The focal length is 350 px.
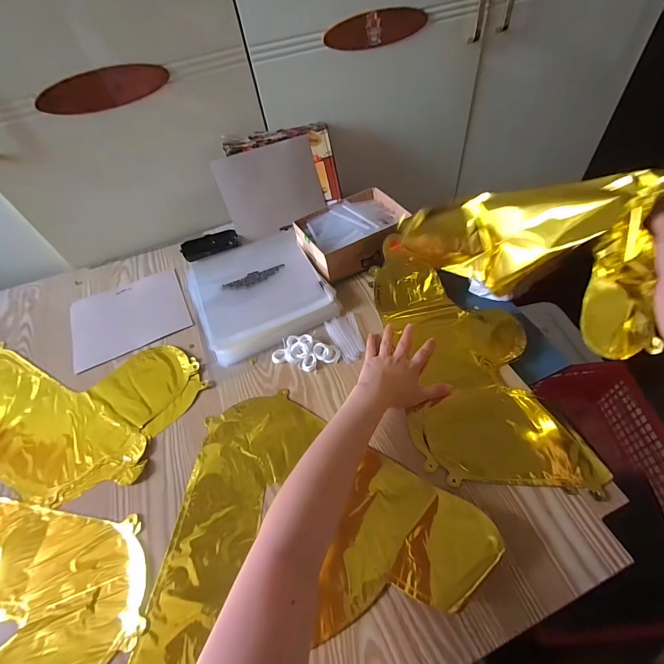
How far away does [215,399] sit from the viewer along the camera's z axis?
1.709 ft

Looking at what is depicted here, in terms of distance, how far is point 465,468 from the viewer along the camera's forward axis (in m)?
0.41

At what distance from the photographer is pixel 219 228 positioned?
2.615 feet

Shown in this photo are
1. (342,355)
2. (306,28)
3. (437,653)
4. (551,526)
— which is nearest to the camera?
(437,653)

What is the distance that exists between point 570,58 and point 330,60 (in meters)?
1.04

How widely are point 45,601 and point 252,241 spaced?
2.012ft

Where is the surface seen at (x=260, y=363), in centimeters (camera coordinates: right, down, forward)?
(-11.0, 5.0, 54.9)

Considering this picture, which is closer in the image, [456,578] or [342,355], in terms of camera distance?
[456,578]

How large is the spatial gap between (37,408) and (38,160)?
40.0cm

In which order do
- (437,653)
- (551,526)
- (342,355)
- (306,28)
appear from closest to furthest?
(437,653), (551,526), (342,355), (306,28)

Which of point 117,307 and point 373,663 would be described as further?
point 117,307

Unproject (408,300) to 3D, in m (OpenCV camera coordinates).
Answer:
(0.130, -0.052, 0.576)

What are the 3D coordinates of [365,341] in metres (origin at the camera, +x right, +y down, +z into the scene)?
(0.053, 0.016, 0.543)

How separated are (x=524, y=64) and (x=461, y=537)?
1.56 meters

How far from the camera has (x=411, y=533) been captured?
15.00 inches

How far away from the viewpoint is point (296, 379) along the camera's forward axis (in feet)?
1.72

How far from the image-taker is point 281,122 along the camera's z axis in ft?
2.25

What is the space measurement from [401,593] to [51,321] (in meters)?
0.72

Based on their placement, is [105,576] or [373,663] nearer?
[373,663]

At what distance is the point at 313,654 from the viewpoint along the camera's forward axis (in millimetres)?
334

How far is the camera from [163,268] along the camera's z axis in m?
0.72

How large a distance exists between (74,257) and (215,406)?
18.90 inches

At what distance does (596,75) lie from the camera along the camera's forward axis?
43.11 inches
